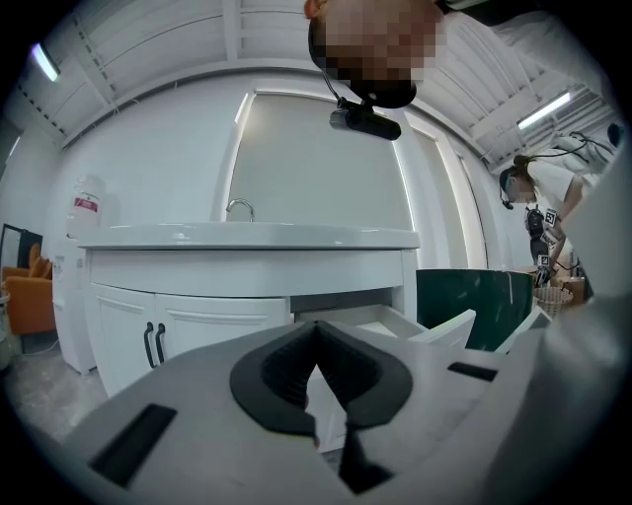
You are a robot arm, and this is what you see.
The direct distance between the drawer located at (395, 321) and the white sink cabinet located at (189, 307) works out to 47.6 centimetres.
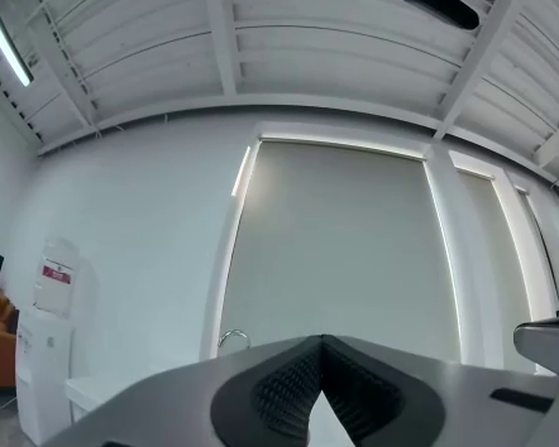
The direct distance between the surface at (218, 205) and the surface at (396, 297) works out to 125.7 centimetres.
